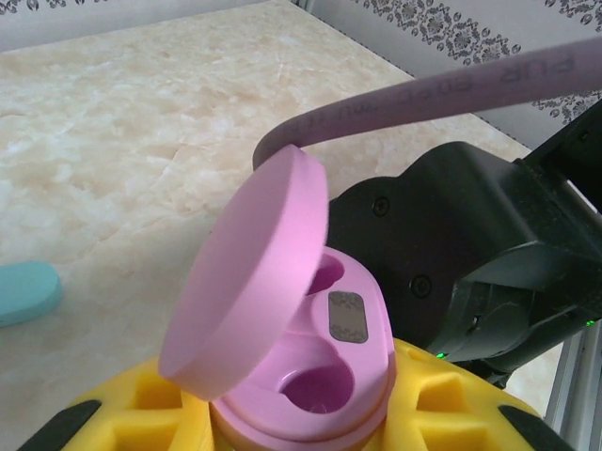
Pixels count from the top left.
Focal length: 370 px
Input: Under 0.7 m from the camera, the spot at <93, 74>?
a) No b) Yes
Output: b
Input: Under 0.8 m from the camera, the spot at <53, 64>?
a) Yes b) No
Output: a
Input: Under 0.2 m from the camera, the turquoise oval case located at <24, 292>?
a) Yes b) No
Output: b
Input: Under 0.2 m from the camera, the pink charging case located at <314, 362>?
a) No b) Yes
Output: b
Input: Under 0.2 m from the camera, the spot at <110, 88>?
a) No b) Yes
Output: a
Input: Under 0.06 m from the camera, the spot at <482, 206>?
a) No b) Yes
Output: a
